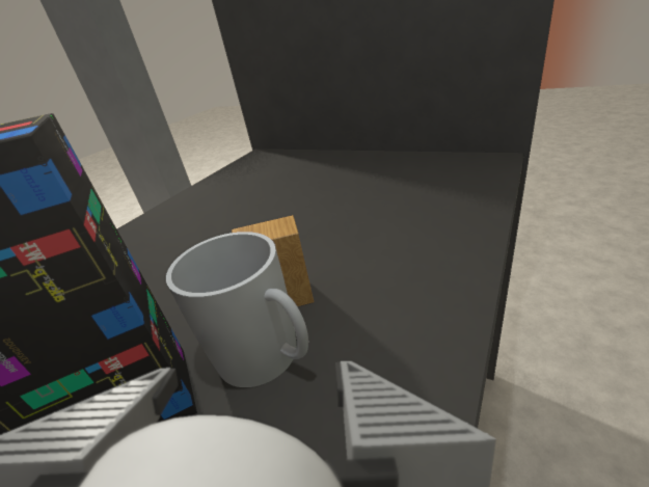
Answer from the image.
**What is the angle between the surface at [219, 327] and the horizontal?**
89 deg

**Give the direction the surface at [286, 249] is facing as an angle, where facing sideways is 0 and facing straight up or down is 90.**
0 deg

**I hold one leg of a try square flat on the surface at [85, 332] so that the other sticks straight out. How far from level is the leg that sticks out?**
0 deg

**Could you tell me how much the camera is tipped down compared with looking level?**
32 deg

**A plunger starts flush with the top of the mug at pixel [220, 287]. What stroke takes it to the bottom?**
4.5 inches

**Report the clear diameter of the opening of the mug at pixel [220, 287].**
3.4 inches

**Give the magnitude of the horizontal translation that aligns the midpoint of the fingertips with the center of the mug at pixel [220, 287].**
7.0 inches

